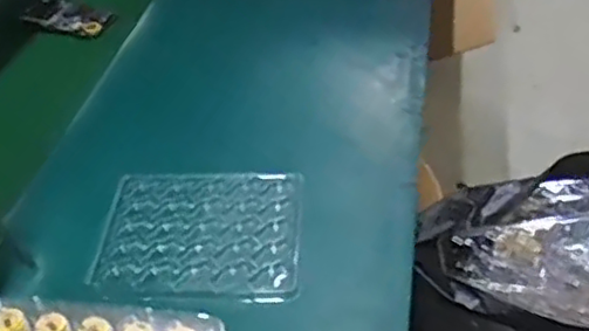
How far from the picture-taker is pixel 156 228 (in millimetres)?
631

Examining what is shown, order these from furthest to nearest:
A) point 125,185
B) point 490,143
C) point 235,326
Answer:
point 490,143 > point 125,185 > point 235,326

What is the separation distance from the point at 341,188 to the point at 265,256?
11.5 cm

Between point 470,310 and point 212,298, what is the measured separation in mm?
205

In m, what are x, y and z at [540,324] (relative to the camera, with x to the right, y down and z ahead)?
(0.187, 0.121, 0.553)

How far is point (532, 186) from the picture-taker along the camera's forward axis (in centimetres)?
74.8

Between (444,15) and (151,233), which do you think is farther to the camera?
(444,15)

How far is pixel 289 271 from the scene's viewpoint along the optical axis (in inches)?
23.15

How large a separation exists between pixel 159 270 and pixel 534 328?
29.8cm

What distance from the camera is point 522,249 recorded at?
694 mm

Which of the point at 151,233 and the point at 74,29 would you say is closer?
the point at 151,233

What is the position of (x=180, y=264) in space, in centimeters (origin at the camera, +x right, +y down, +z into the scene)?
(-9.3, 8.1, 59.9)

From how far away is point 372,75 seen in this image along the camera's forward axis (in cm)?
83.9

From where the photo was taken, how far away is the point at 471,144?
1890 mm

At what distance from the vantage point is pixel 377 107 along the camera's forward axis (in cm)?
79.0

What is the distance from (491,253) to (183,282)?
298 mm

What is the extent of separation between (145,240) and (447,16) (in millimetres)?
1462

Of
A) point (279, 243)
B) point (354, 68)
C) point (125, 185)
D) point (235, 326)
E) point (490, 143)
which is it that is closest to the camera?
point (235, 326)

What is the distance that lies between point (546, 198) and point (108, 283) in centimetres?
47.9

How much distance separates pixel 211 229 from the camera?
62.9cm

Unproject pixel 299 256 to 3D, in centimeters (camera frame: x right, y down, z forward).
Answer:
(0.4, 7.5, 60.2)

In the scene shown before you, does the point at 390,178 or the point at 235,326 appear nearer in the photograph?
the point at 235,326

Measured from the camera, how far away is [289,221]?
63.3 centimetres
